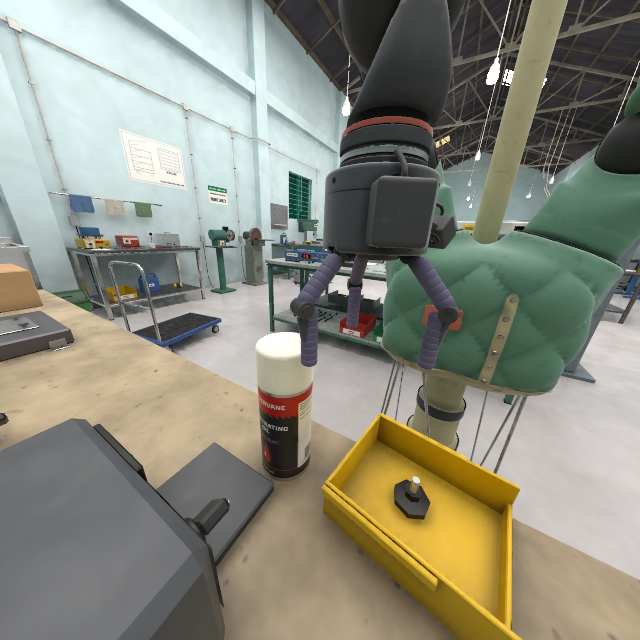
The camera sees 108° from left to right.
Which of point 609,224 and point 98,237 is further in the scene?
point 98,237

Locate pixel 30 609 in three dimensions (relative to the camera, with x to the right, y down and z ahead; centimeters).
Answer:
(-13.5, 13.5, 10.7)

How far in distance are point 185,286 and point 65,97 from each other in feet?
8.04

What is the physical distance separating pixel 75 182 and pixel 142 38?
2.21 metres

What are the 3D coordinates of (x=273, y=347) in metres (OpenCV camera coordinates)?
(-0.049, 0.029, 0.241)

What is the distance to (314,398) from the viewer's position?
66.75 inches

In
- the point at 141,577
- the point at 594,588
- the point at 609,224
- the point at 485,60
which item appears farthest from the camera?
the point at 485,60

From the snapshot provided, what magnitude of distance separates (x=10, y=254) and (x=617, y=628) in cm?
387.6

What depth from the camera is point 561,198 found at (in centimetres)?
39.6

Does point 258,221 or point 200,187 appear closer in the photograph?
point 200,187

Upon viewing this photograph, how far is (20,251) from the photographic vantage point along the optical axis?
2238 mm

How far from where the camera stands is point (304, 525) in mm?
243

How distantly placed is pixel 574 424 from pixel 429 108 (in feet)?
7.68

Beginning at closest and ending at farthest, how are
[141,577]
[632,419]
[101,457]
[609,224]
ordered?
1. [141,577]
2. [101,457]
3. [609,224]
4. [632,419]

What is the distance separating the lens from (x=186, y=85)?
3.66 metres

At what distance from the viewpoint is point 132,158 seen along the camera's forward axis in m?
3.28

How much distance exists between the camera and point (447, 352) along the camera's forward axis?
45.7 centimetres

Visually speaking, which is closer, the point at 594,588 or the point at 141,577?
the point at 141,577

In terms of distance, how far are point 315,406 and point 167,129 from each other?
4.69m

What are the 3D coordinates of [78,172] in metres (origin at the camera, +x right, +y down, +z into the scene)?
(-3.012, -1.840, 2.867)

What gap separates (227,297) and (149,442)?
4.08 metres

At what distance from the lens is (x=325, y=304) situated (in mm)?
3250

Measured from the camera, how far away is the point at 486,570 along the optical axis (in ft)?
0.70
